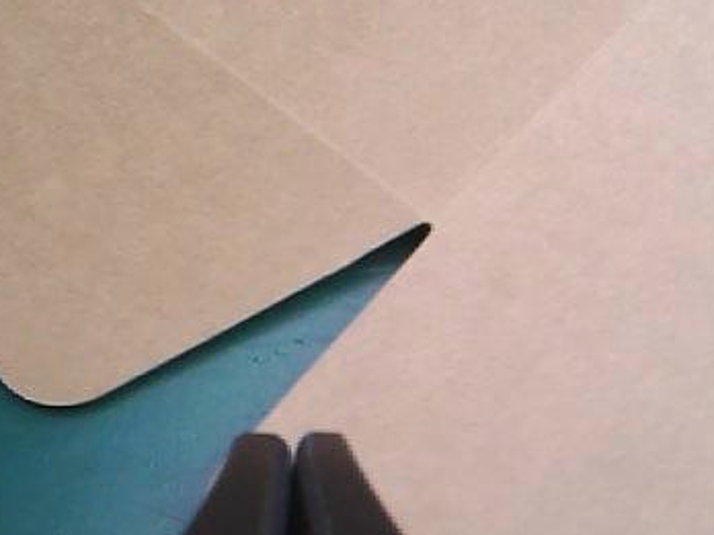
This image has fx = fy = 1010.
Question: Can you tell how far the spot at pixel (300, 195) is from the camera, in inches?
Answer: 10.3in

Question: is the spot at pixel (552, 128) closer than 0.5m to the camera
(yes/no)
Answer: yes

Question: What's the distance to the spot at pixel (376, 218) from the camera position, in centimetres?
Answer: 26.0cm

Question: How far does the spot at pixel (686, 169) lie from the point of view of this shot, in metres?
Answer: 0.268m

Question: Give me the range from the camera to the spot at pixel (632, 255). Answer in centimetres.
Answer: 25.8cm

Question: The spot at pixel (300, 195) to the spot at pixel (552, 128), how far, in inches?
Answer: 2.7in

